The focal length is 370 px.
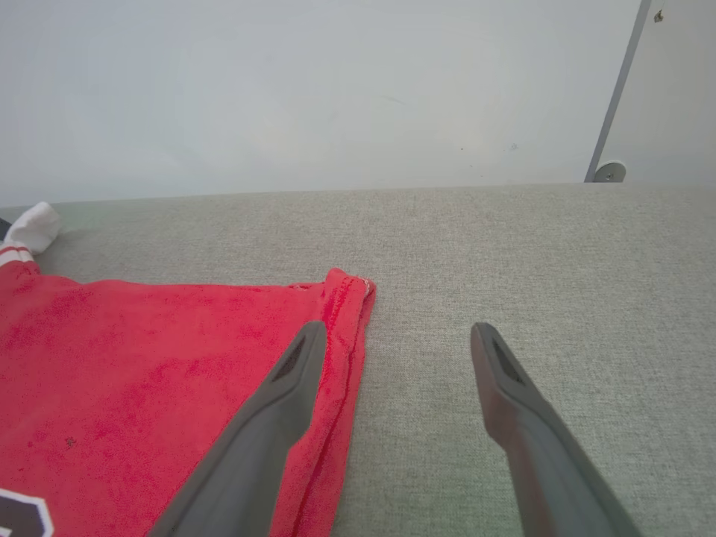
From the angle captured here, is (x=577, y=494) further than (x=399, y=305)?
No

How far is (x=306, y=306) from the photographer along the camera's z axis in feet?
0.72

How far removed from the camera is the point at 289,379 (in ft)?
0.29

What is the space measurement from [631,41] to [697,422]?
423mm

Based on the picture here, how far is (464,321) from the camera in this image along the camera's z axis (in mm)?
205

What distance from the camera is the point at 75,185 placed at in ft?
1.89

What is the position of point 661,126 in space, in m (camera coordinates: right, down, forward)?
(0.424, -0.199, 0.467)

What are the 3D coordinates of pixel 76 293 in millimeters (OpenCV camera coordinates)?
(-186, 17, 256)

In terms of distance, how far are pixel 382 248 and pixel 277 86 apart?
0.29 m

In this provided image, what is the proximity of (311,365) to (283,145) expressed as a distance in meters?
0.45

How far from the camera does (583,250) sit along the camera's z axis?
9.28 inches

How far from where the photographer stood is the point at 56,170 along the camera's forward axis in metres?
0.56

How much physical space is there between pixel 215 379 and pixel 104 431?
5.5 centimetres

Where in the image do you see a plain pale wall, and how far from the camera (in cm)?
[289,90], 44.1 cm

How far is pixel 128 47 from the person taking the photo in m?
0.43

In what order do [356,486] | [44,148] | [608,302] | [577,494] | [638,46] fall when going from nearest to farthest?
[577,494], [356,486], [608,302], [638,46], [44,148]

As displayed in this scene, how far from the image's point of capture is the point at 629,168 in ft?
1.66

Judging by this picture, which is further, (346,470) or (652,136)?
(652,136)
